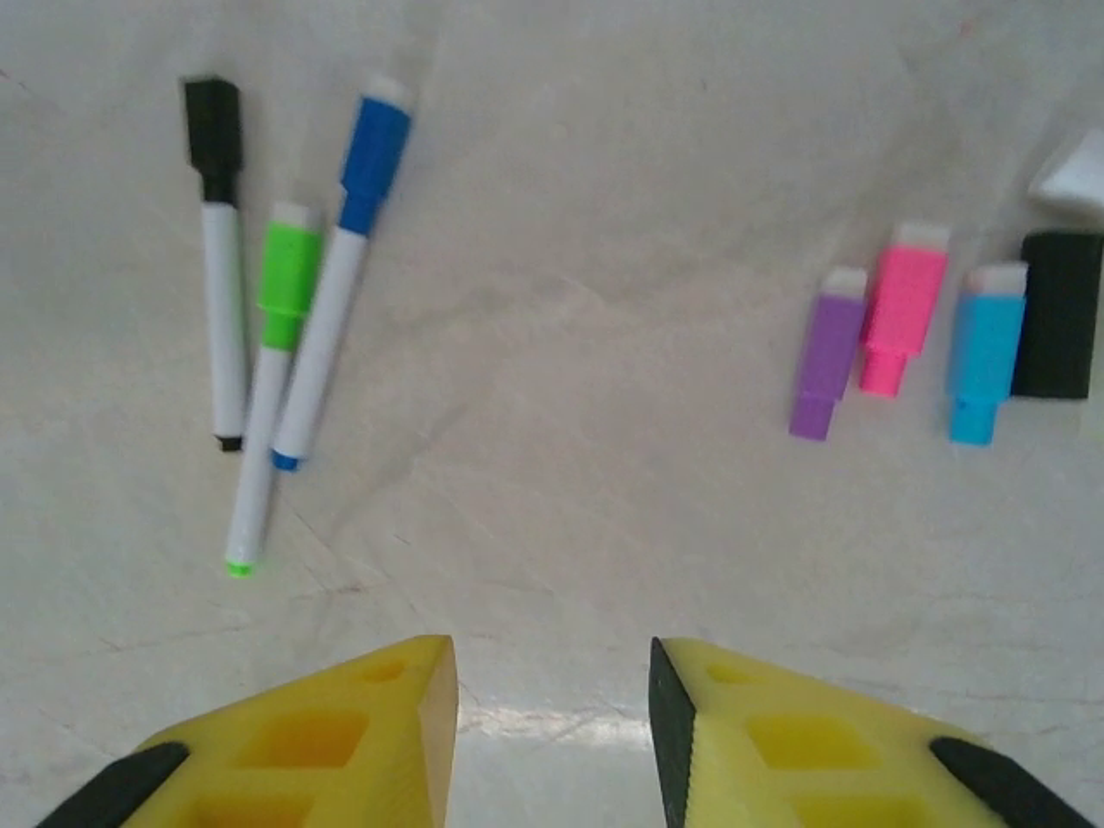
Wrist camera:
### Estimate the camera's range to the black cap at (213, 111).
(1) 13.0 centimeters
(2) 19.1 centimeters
2

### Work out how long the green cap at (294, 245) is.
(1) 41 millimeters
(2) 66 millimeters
1

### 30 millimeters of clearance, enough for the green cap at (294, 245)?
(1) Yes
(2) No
1

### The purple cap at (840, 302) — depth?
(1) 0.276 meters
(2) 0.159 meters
2

